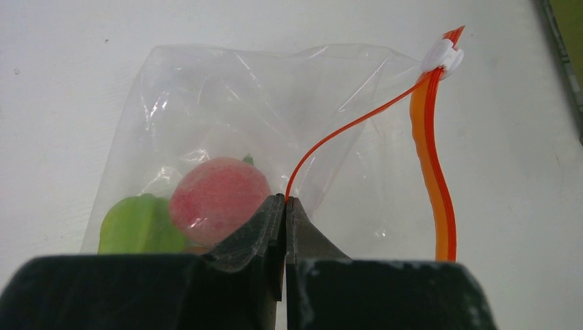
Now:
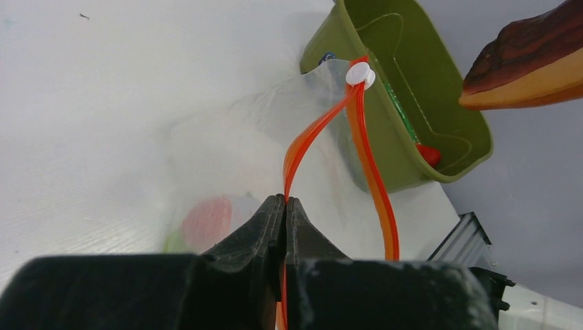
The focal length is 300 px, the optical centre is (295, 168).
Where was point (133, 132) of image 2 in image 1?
[279, 36]
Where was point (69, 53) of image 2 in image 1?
out of view
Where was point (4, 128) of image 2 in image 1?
[143, 21]
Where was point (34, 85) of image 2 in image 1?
out of view
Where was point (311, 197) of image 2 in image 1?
[510, 157]
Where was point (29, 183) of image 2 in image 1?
[163, 91]
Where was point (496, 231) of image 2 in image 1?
out of view
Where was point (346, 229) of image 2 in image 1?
[560, 215]
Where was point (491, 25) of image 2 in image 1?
out of view
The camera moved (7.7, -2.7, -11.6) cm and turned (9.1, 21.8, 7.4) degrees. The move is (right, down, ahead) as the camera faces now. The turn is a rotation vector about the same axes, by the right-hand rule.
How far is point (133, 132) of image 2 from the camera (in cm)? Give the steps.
In image 1: (279, 36)
Lens distortion: small
With the camera's turn undone = (279, 36) rotated by (-9.1, -21.8, -7.4) degrees = (145, 90)
Parallax in y = 90 - 132 = -42 px
Pixels from centre = 90 - 168 = -78 px
Depth = (focal length * move down - pixels from centre * move ahead) / parallax = (300 * (-2.7) - (-78) * (-11.6)) / (-42) = (-810 - 904.8) / (-42) = -1714.8 / (-42) = 40.8 cm
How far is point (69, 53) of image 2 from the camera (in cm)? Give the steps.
In image 1: out of view, so can't triangulate
Depth: about 39.5 cm
